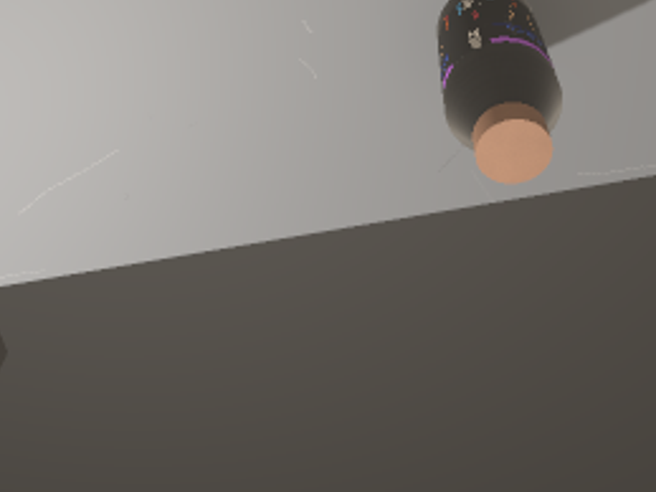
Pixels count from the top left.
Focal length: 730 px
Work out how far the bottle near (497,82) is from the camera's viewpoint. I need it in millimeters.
approx. 285 mm

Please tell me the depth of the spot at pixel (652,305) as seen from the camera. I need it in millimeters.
approx. 1540 mm

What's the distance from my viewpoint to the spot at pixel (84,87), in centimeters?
approx. 41.0 cm

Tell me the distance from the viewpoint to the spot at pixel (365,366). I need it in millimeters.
approx. 1733 mm

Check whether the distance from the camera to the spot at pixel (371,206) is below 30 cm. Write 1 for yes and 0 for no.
0

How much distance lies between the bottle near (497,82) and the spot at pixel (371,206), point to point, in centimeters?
approx. 17.3 cm

